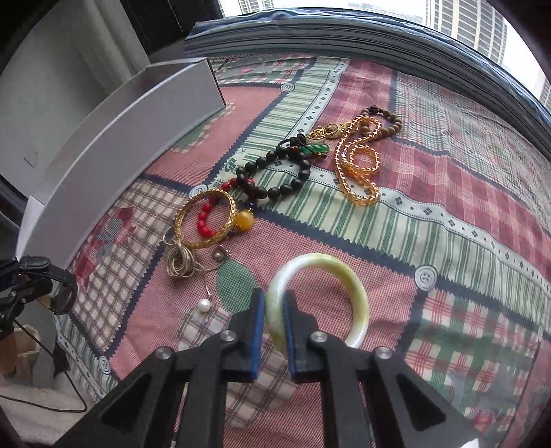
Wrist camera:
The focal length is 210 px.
Please identify which of the point at [323, 67] and the point at [246, 338] is nearest the camera. the point at [246, 338]
Estimate the distance from the camera to the point at [246, 173]. approx. 213 millimetres
How far into the scene is the point at [309, 169], counting from the camera? approx. 208 millimetres
the depth at the point at [306, 326]? approx. 87 millimetres
Report the depth value at the point at [282, 331]. approx. 105 millimetres
Guess how far the point at [271, 363] is from the lens. approx. 143 millimetres
